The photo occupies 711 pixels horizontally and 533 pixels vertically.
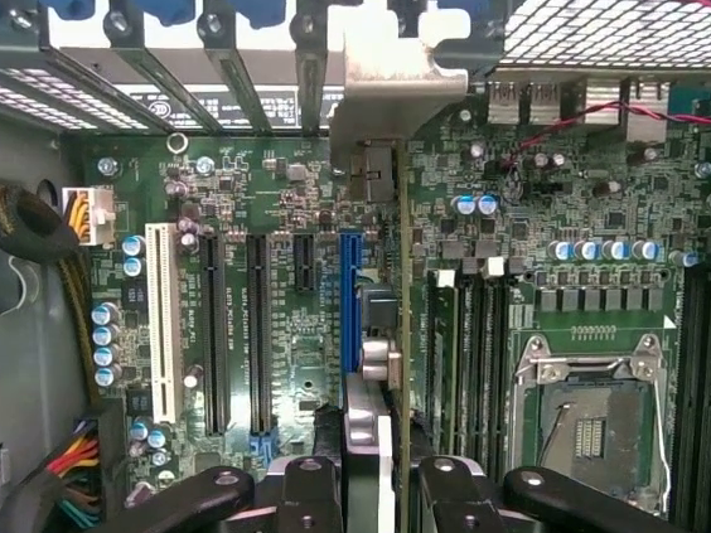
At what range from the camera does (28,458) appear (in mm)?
179

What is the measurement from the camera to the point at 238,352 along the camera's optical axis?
0.728 ft

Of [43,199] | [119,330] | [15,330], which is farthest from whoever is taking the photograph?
[119,330]

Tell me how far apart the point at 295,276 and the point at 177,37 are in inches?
4.87

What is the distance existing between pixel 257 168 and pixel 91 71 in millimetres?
95

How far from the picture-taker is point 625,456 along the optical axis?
0.242 meters

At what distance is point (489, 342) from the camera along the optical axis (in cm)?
23.1

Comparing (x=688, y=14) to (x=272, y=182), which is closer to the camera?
(x=688, y=14)

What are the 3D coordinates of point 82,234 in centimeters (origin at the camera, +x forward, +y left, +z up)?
(18.9, 10.6, 1.2)

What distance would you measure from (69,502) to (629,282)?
0.256m

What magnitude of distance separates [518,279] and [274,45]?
16.0 cm

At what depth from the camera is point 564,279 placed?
23.3 centimetres

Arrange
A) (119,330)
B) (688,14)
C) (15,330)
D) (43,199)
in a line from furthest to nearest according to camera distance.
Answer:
(119,330) → (43,199) → (15,330) → (688,14)

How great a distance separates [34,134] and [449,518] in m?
0.194

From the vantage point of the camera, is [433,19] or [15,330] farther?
[15,330]

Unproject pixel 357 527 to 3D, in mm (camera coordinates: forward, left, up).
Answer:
(116, 0, -62)

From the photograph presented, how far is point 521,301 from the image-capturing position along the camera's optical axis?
0.232 meters

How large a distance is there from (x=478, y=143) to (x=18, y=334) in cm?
20.0

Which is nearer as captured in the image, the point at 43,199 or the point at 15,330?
the point at 15,330

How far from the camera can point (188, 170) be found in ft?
0.702

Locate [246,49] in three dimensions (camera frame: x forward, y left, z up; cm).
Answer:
(11.4, 2.5, 5.0)

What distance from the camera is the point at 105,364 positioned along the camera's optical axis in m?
0.210

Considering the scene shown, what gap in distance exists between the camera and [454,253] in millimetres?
223
